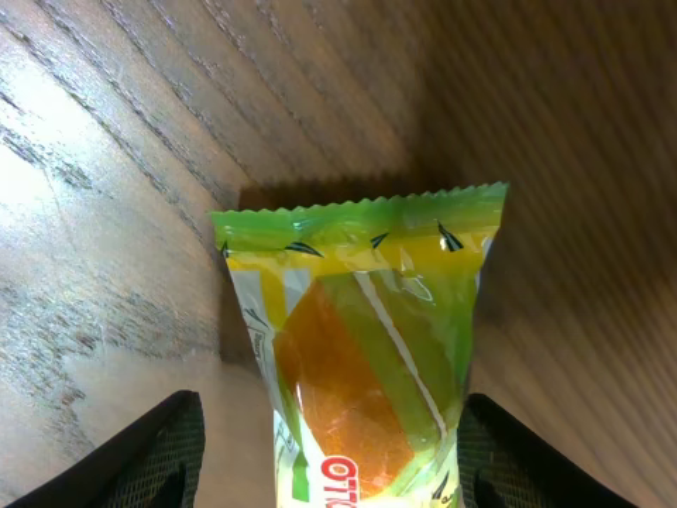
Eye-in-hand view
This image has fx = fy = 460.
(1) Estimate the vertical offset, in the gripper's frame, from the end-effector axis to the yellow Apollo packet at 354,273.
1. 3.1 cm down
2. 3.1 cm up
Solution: 2
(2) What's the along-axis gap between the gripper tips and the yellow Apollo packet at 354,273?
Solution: 0.6 cm
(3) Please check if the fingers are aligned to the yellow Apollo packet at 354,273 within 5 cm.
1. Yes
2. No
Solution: 1
